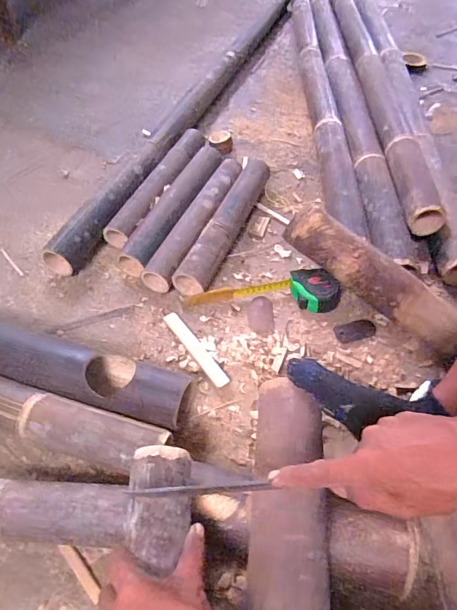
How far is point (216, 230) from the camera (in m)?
0.802
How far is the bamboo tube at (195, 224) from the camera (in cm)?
83.4
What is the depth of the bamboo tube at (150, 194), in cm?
90.1
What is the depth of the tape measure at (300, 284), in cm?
73.2
